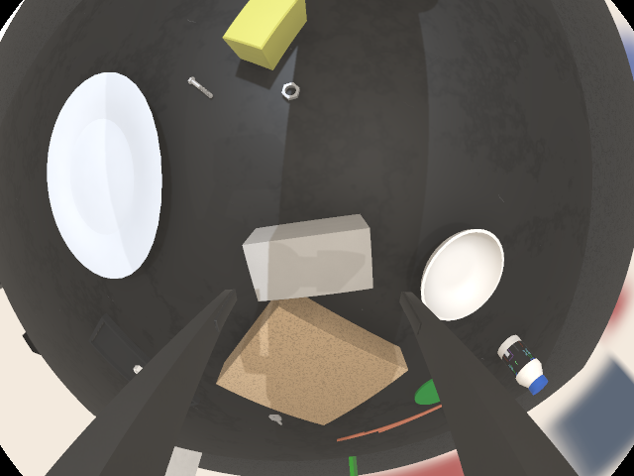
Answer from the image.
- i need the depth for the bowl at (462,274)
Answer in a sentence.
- The bowl at (462,274) sits about 217 mm away.
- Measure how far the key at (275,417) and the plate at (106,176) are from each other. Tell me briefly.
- Close to 427 mm.
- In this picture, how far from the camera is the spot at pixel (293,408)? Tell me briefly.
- Depth: 243 mm.
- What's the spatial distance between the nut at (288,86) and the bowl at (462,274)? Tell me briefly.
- Straight line: 245 mm.
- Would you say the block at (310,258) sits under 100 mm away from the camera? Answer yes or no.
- No.
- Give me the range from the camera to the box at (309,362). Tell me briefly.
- Estimated at 210 mm.
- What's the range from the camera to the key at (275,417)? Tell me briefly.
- 312 mm.
